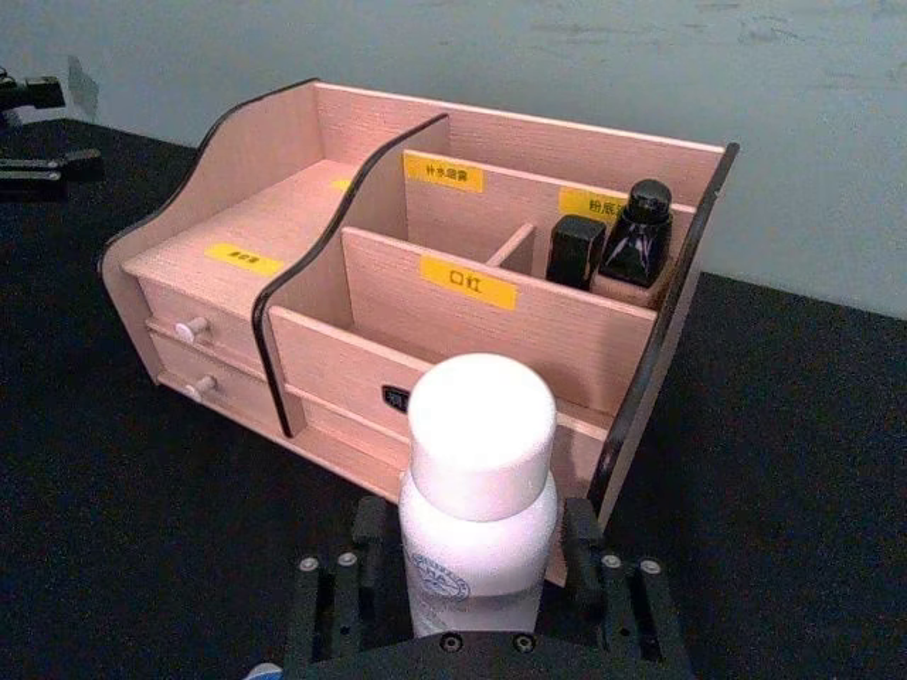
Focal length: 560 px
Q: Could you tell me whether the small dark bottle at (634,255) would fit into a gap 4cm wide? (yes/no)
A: yes
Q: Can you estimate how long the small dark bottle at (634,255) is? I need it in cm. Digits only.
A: 4.2
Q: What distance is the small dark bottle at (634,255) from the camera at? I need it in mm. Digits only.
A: 233
